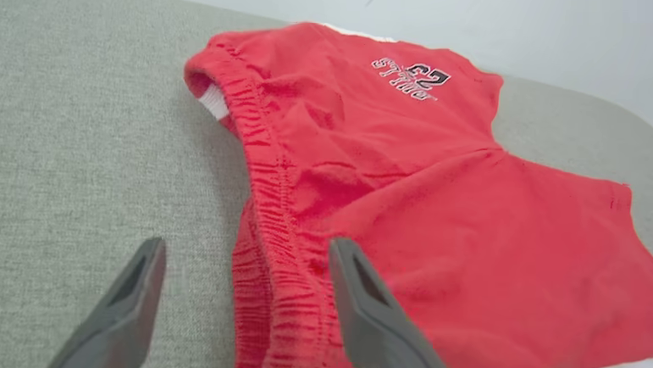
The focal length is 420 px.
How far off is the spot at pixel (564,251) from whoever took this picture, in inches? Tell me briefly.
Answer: Maybe 10.0 in.
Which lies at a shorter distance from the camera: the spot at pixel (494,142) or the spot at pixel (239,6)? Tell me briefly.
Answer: The spot at pixel (494,142), it seems.
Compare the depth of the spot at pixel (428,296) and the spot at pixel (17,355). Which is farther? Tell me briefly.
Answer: That would be the spot at pixel (428,296).
